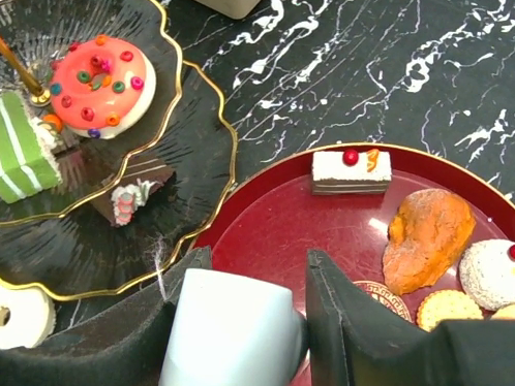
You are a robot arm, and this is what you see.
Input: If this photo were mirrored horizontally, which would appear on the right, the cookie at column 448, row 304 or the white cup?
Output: the white cup
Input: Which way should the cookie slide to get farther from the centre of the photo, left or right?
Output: right
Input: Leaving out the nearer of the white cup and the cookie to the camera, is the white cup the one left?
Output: no
